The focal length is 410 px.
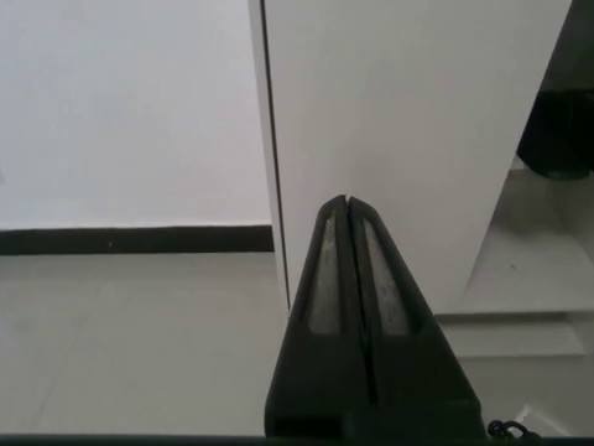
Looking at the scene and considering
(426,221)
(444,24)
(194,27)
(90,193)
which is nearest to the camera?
(444,24)

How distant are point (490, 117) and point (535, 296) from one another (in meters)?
0.325

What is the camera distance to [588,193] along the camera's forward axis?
0.595m

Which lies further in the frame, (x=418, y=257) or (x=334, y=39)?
(x=418, y=257)

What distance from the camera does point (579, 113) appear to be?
485 millimetres

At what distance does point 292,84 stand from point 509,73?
17.7 cm

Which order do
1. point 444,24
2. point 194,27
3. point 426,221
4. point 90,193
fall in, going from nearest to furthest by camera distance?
point 444,24
point 426,221
point 194,27
point 90,193

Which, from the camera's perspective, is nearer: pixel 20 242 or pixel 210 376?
pixel 210 376

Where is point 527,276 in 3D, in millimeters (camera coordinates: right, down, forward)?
(337, 78, 581)

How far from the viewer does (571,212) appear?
63.8 centimetres

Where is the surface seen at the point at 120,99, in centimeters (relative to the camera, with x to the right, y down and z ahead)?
(-26.2, -18.4, 62.4)

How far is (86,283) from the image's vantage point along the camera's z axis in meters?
0.777

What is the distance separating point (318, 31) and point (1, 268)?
81.3 cm

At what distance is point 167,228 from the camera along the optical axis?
2.564 ft

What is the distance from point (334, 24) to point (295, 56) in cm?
3.7

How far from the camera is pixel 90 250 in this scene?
0.817m

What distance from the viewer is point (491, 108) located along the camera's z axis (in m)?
0.348

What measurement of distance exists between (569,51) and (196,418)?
73.7 centimetres

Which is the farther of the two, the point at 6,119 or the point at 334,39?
the point at 6,119

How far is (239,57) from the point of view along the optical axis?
22.64 inches

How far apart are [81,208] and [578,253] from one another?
84.0 centimetres

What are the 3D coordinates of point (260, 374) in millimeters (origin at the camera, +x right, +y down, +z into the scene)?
(-56, 234, 632)

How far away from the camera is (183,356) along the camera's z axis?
66.1cm
